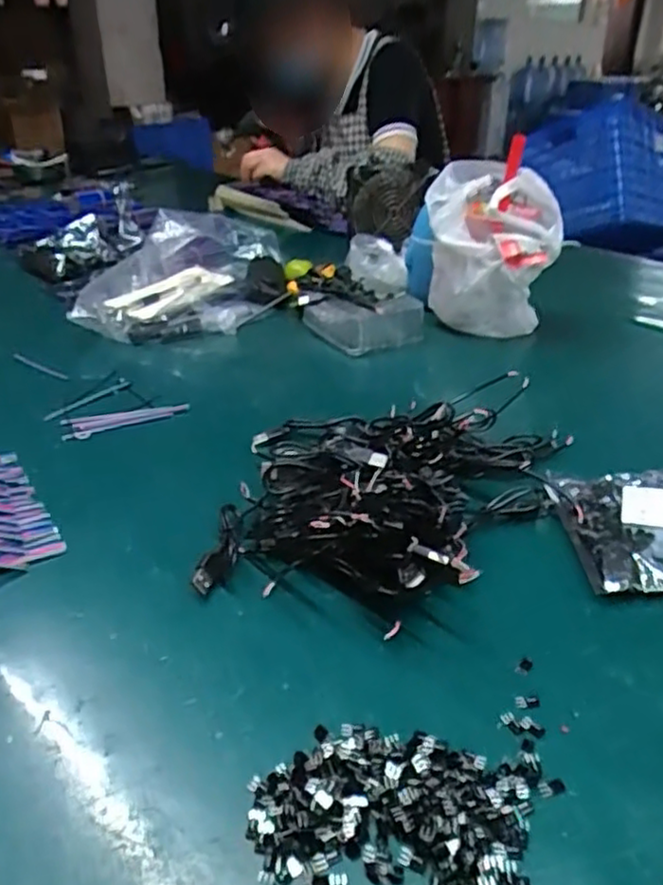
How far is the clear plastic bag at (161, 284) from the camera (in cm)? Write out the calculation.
Opposite edges: (79, 291), (264, 306)
Actual size ≈ 25.3 cm
Size in pixels = √((264 − 79)² + (306 − 291)²) = 186 px
Focal length ≈ 680 px
Depth = focal length × actual size / size in pixels = 680 × 25.3 / 186 = 92.5 cm
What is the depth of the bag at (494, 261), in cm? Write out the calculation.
Opposite edges: (494, 162), (494, 339)
Actual size ≈ 20.4 cm
Size in pixels = 339 − 162 = 177 px
Depth = focal length × actual size / size in pixels = 680 × 20.4 / 177 = 78.4 cm
